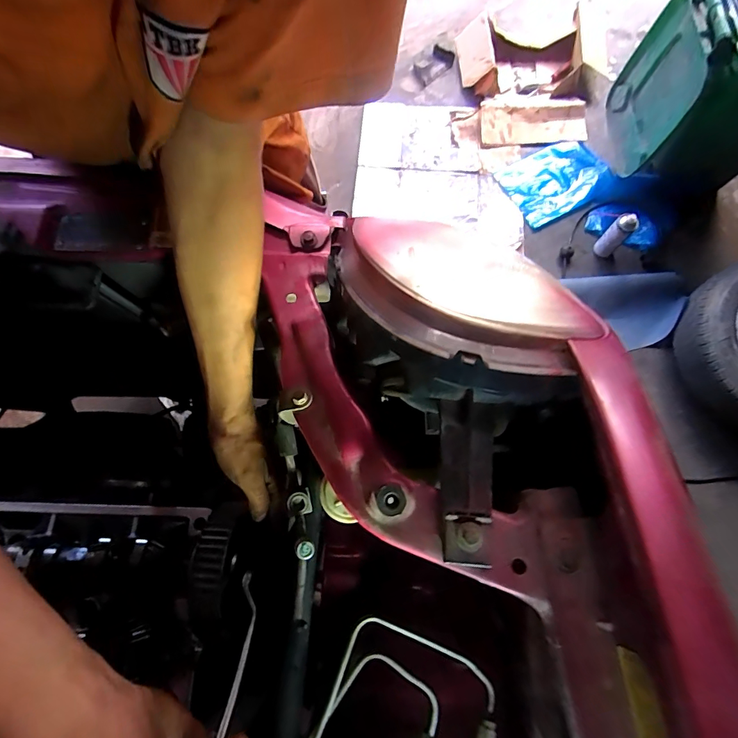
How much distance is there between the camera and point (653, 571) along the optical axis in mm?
225

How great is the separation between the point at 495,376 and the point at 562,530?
111 millimetres

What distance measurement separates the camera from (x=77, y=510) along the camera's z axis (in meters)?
0.428

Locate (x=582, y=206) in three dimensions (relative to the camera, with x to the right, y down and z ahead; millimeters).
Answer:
(760, -578, 1473)

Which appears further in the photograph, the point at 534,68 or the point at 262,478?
the point at 534,68

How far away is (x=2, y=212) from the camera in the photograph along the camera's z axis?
438mm

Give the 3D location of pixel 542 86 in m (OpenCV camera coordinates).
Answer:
(0.656, -1.067, 1.563)

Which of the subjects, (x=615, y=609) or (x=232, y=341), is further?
(x=232, y=341)

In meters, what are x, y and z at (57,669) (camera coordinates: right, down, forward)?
(-0.176, 0.170, 0.235)

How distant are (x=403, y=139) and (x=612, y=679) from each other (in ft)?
5.364

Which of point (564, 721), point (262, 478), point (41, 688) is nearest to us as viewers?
point (41, 688)

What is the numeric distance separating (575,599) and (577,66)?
1.861 metres

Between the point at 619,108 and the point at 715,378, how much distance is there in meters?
0.929

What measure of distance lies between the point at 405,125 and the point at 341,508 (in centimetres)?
157.5

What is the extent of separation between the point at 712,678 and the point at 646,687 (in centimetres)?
3.2

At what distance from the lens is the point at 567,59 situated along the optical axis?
1.525 meters

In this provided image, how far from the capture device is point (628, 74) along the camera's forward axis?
1319 mm

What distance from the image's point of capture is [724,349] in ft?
3.720

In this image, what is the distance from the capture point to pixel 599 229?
4.621ft

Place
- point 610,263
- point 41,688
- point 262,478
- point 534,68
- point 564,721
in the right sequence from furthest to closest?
point 534,68 → point 610,263 → point 262,478 → point 564,721 → point 41,688

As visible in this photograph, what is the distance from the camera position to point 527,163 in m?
1.479

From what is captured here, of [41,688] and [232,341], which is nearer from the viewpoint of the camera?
[41,688]

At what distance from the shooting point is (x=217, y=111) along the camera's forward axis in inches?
10.75
